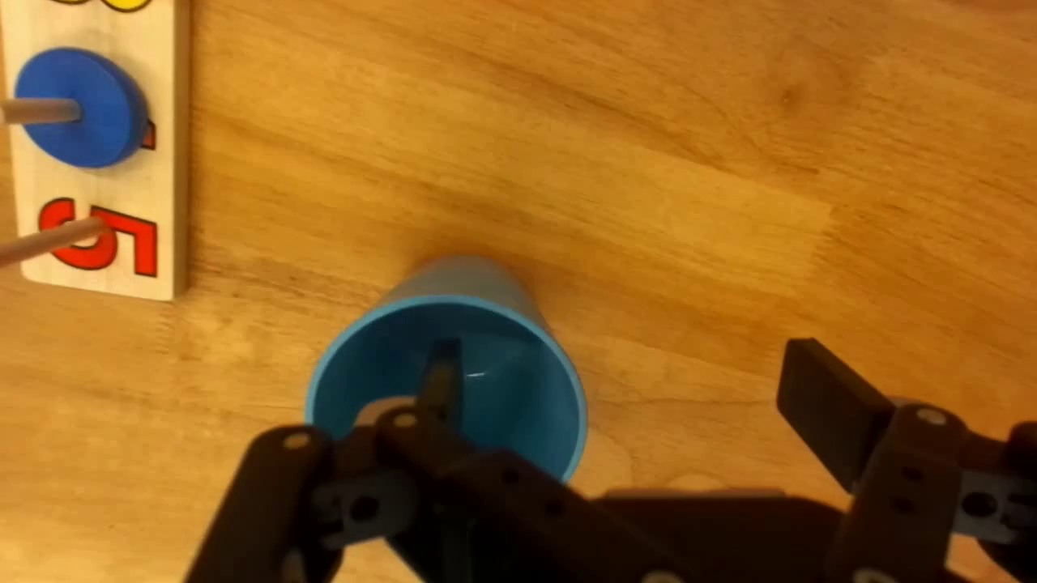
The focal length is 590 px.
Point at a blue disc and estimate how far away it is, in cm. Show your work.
Location: (66, 74)
Opposite edges: (61, 160), (99, 56)
Span in the image = √((99 − 61)² + (160 − 56)²) = 111 px
True span ≈ 3.8 cm
Depth = focal length × true span ÷ span in the image = 590 × 3.8 ÷ 111 = 20.2 cm
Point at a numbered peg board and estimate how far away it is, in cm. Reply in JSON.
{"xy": [127, 264], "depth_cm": 22.3}
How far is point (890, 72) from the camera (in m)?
0.219
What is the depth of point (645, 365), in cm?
25.6
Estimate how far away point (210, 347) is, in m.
0.247
